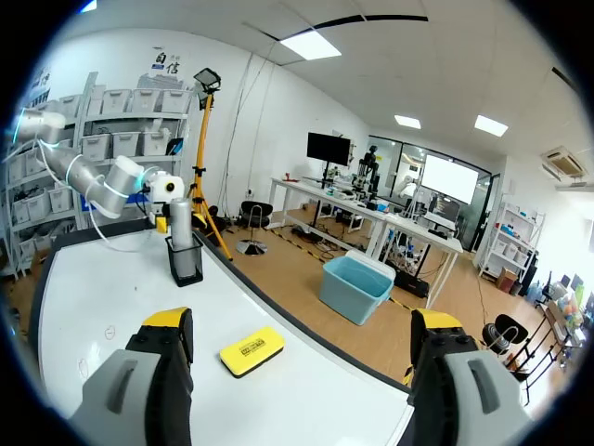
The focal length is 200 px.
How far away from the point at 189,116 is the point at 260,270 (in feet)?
5.612

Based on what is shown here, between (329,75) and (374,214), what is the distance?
8.715ft

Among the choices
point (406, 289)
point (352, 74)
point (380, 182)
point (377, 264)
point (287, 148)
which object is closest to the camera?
point (377, 264)

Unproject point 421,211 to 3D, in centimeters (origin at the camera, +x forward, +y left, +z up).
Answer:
(258.5, -183.2, 24.6)

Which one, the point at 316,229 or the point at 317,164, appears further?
the point at 317,164

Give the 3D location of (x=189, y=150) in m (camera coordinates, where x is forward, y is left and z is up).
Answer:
(2.035, 1.412, 0.974)

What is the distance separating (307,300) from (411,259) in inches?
71.48

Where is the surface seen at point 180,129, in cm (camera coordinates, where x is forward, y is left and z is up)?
(172.1, 139.1, 112.1)

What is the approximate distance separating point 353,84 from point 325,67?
680 mm

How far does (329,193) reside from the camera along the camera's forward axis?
2171mm

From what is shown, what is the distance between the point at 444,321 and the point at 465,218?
6017 mm

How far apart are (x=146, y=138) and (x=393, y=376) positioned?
271.4 centimetres

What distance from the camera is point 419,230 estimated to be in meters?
1.530

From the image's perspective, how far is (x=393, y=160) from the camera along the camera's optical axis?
5092 mm

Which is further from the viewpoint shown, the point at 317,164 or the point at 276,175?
the point at 317,164

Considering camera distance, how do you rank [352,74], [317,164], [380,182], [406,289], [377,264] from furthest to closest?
[380,182], [317,164], [352,74], [406,289], [377,264]

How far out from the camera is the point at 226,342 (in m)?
0.285

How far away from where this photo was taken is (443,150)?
4071 millimetres

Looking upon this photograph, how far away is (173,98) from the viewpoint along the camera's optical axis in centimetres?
124.5

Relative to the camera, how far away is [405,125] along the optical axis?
409.3 centimetres

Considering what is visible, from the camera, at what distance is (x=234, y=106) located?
2229mm

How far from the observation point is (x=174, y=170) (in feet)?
6.135

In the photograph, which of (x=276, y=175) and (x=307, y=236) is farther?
(x=276, y=175)
